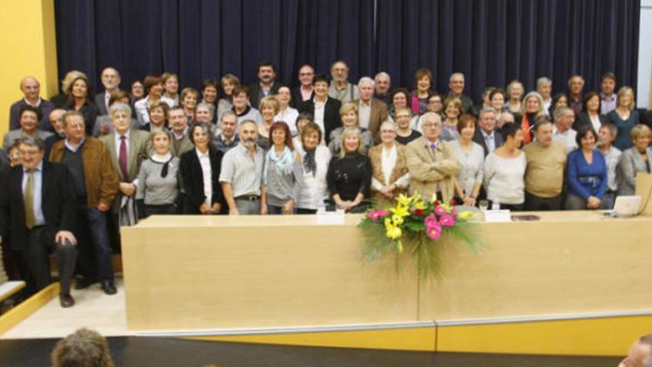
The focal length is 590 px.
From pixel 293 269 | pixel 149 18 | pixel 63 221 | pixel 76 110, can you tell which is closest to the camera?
pixel 293 269

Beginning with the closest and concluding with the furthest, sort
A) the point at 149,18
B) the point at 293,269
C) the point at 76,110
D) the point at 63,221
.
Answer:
1. the point at 293,269
2. the point at 63,221
3. the point at 76,110
4. the point at 149,18

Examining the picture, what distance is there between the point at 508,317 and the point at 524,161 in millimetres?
1445

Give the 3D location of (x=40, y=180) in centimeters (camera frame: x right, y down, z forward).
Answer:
(-180, -2, 376)

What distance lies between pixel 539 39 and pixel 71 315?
558 centimetres

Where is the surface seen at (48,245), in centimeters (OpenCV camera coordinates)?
(-179, 40, 383)

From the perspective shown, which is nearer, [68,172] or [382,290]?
[382,290]

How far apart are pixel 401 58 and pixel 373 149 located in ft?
8.36

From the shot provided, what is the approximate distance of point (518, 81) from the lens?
6.65 meters

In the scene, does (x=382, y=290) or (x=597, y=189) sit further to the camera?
(x=597, y=189)

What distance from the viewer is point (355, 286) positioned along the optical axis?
3.10m

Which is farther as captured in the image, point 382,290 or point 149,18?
point 149,18

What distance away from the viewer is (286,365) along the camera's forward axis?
9.29ft

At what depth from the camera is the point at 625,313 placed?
3.22m

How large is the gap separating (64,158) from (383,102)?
2.53 metres

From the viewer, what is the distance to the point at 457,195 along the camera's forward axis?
431cm

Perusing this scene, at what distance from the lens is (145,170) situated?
13.2 ft

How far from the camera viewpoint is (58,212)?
381 cm

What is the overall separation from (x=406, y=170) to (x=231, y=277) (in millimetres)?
1638

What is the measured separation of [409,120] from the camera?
173 inches

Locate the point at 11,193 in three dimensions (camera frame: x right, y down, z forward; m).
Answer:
(-1.97, 0.06, 3.73)

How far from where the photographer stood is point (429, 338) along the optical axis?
3.13 m

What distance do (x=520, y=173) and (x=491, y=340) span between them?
146cm
